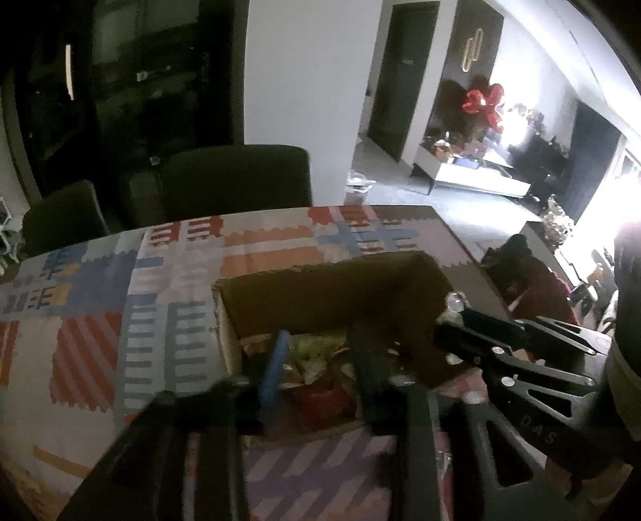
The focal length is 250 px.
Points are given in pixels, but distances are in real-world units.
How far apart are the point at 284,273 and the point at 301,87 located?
1.101 metres

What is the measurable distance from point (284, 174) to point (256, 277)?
399 millimetres

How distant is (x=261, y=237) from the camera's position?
0.465 metres

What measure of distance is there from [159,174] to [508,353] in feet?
5.105

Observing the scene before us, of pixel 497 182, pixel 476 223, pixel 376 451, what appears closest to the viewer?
pixel 376 451

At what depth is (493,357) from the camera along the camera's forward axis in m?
0.095

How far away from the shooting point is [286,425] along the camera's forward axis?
10.03 inches

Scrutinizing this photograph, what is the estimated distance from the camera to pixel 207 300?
0.363 m

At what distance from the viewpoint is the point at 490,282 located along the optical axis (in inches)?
18.09

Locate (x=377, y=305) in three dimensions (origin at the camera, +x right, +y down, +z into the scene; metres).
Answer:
(0.082, 0.044, 0.328)

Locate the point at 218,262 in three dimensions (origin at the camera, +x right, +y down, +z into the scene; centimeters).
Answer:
(-17.7, -1.8, 41.4)

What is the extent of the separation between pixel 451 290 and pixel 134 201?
166.0cm

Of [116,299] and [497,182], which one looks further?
[497,182]

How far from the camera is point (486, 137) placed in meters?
1.971

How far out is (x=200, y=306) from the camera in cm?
35.4

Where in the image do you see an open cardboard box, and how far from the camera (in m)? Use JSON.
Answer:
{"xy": [321, 293], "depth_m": 0.263}

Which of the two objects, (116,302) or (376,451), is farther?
(116,302)

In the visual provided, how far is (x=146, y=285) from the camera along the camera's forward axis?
1.189 feet
